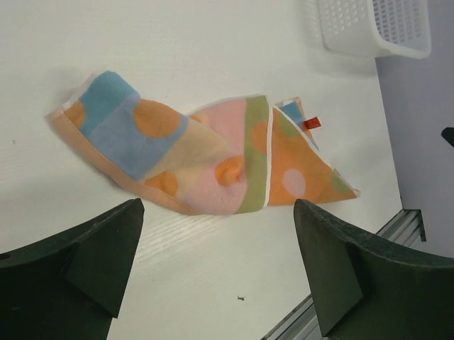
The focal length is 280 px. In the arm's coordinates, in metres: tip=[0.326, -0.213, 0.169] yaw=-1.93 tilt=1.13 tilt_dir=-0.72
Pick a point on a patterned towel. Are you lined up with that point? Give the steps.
Patterned towel: at (235, 157)
Going straight down, the gripper lands at: (126, 206)
Gap right in the picture: about 0.116 m
Gap up in the picture: about 0.058 m
Picture right, in the arm's axes = (cos(yaw), sin(yaw)) = (cos(-1.93), sin(-1.93)) = (-0.352, -0.936)
Picture up, in the arm's axes = (-sin(yaw), cos(yaw)) = (0.936, -0.352)
Move = gap right * picture right + gap up * picture up = 0.116 * (-0.352, -0.936) + 0.058 * (0.936, -0.352) = (0.013, -0.129) m
New position = tip + move = (0.326, -0.213) + (0.013, -0.129) = (0.339, -0.342) m
Length of the move = sqrt(0.013^2 + (-0.129)^2) = 0.130 m
Lined up (within 0.02 m)? 0.130 >= 0.02, so no
